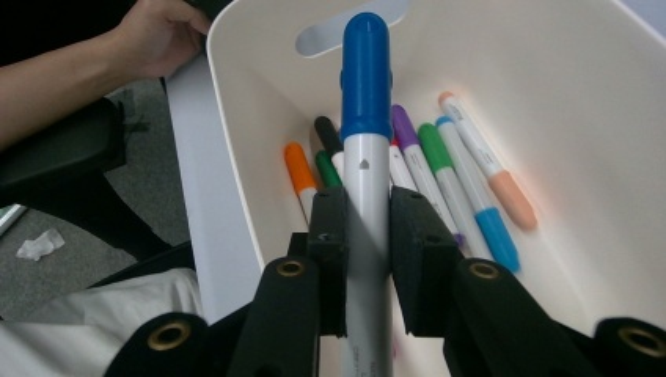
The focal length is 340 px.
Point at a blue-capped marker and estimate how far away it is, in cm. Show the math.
Pixel: (365, 118)
Opposite edges: (349, 193), (388, 193)
Size in the image = 388 - 349 = 39 px
Real size ≈ 1.2 cm
Distance = focal length · real size / size in the image = 340 · 1.2 / 39 = 10.5 cm
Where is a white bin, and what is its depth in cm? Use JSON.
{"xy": [597, 118], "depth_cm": 18.9}
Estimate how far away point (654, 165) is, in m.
0.167
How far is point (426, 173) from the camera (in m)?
0.265
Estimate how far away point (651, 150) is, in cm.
16.5
